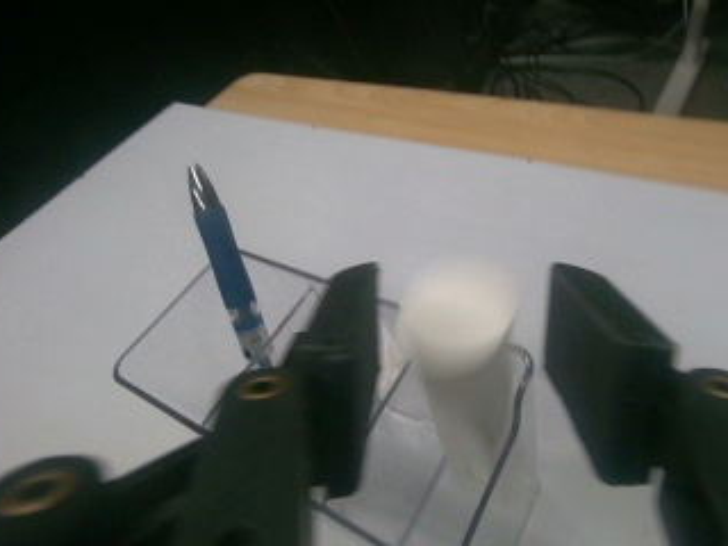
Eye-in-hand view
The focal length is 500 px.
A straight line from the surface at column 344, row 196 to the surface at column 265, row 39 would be 101 cm long.
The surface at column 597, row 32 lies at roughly 167 cm from the camera.
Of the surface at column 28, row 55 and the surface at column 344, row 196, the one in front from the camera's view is the surface at column 344, row 196.
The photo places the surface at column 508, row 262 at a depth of 28 cm.
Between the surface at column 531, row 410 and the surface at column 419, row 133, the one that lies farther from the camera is the surface at column 419, row 133.
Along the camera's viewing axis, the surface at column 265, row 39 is 121 cm out.
